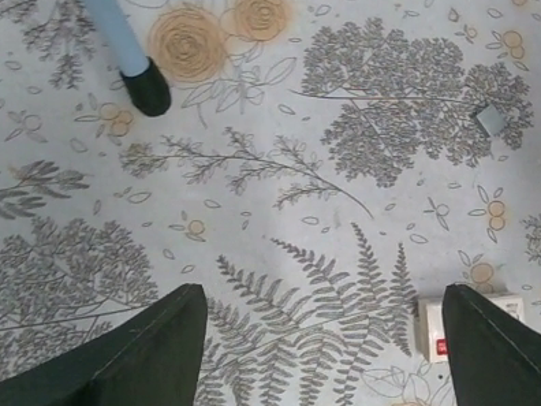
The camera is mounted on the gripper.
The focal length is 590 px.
Q: How far apart are pixel <234, 285> and pixel <149, 276> in real space, point to point?
A: Estimated: 4.2 centimetres.
Q: How far back from the lens is pixel <339, 283>?
A: Roughly 31.0 centimetres from the viewpoint.
Q: What's the z-distance of pixel <396, 48> from the camera?
A: Approximately 31.5 centimetres.
Q: how far is it pixel <81, 317> to pixel <339, 283>
A: About 13.1 centimetres apart.
Q: Could you estimate how far pixel <149, 276> is from the camera?
A: It's 30.4 centimetres away.
Q: Estimate the camera's range to pixel <417, 350>.
A: It's 31.1 centimetres away.
